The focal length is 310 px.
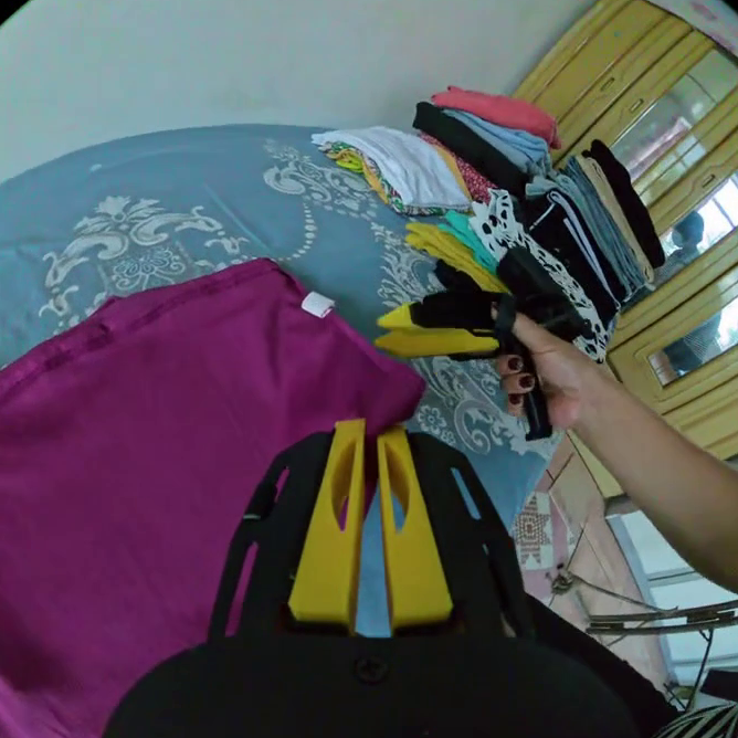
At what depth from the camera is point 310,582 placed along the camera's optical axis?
59mm

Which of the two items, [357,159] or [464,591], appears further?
[357,159]

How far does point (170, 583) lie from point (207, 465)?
10.4cm

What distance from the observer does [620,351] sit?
1247 millimetres

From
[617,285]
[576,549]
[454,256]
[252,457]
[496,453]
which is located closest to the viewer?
[252,457]

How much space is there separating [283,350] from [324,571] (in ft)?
0.93

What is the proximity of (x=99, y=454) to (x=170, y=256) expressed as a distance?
0.891ft

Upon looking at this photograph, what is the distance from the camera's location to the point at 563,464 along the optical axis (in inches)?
55.14

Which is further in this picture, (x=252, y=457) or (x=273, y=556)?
(x=252, y=457)

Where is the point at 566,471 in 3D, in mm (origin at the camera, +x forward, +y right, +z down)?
(1385, 1052, 493)

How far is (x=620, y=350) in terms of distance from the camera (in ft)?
4.09

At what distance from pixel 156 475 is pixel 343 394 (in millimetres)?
195

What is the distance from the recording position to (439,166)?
797 millimetres

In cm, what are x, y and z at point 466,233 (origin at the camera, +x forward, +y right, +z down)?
(54.1, 17.6, -25.4)

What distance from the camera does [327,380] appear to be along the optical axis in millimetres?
326

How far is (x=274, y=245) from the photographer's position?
1.454 ft

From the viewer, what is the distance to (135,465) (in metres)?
0.21

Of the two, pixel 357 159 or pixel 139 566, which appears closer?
pixel 139 566

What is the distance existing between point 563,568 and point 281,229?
1.60 meters

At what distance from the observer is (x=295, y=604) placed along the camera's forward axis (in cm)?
5.4

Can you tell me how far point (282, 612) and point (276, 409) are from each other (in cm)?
24.8

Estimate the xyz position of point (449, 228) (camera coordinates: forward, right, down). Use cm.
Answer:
(57.5, 15.2, -27.9)

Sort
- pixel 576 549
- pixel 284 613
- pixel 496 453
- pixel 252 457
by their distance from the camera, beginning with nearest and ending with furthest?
pixel 284 613 < pixel 252 457 < pixel 496 453 < pixel 576 549
